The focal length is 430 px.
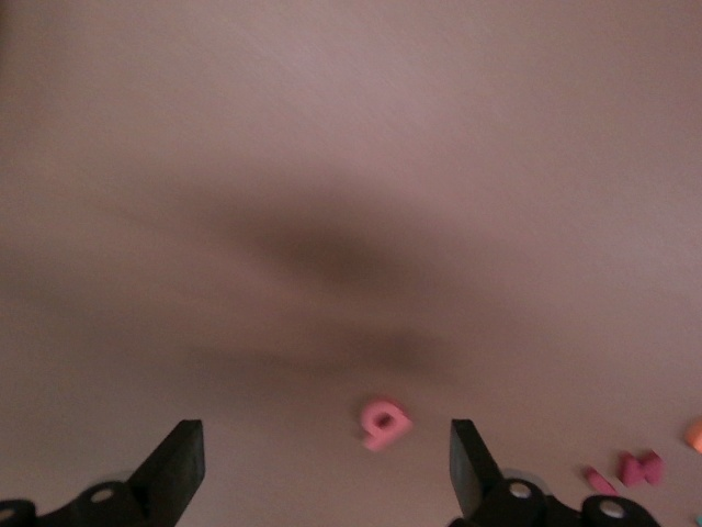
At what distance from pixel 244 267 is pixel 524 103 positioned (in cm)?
16.9

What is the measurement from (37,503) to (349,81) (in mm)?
323

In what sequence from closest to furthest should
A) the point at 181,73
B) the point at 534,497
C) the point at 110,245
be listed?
the point at 534,497
the point at 181,73
the point at 110,245

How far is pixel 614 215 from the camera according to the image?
23.2cm

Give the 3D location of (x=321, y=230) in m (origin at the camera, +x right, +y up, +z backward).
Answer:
(-0.017, 0.020, -0.228)

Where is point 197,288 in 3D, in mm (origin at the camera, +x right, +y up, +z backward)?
(-86, -11, -234)

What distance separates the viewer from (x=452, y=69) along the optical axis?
0.21 metres

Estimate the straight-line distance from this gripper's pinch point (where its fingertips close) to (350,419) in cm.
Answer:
10.5

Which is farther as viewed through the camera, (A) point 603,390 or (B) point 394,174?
(A) point 603,390

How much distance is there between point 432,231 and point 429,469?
0.16 metres

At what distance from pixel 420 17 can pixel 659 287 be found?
0.661 ft

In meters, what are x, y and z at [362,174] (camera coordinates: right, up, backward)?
(0.004, 0.049, -0.220)

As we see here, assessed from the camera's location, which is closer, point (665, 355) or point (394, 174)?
point (394, 174)

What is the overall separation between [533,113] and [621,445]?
0.22 metres

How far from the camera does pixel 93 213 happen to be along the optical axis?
0.22m

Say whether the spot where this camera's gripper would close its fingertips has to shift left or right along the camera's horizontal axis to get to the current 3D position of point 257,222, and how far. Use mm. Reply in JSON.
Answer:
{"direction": "left", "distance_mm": 41}

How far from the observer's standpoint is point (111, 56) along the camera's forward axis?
199mm

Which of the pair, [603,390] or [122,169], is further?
[603,390]

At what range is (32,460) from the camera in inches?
10.36

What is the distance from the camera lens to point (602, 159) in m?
0.22

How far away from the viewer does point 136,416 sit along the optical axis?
257 mm

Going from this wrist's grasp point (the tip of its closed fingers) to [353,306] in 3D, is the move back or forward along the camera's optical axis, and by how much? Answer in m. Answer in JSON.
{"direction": "forward", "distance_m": 0.077}

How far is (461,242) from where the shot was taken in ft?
0.76

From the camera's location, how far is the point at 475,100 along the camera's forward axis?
0.21m

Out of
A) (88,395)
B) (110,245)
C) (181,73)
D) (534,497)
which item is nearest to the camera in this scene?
(534,497)

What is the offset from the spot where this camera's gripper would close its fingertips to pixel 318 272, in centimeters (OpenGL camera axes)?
(-0.9, 6.0, -7.0)

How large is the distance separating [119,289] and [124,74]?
11.1 centimetres
